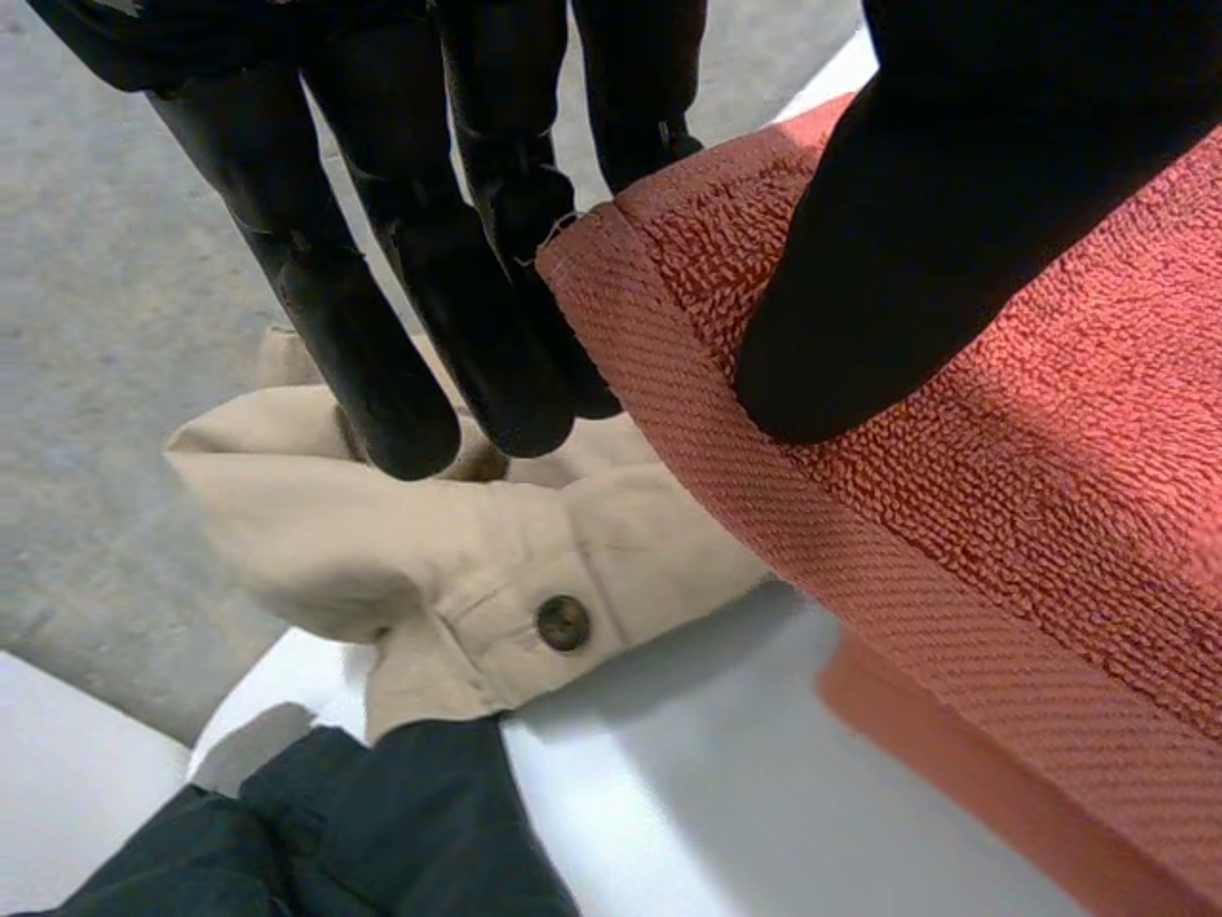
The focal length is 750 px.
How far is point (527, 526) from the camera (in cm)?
25.6
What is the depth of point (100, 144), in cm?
46.7
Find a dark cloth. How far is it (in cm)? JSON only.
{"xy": [340, 830], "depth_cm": 26.6}
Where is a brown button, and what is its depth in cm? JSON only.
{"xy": [562, 619], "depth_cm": 23.8}
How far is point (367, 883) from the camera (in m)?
0.24
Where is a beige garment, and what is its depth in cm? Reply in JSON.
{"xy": [434, 572], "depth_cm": 26.2}
